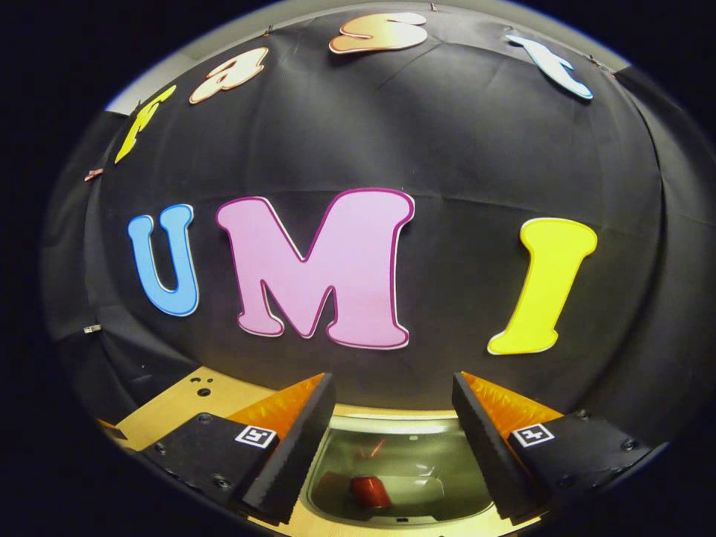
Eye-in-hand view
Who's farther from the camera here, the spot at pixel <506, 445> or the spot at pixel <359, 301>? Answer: the spot at pixel <359, 301>
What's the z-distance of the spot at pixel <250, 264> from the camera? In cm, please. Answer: around 39.4 cm
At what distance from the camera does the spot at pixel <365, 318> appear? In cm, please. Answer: around 38.6 cm
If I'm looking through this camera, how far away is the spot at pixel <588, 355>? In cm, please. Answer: around 32.8 cm
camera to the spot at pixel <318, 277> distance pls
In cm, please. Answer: around 37.6 cm
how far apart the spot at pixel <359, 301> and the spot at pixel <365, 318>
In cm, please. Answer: around 3.5 cm
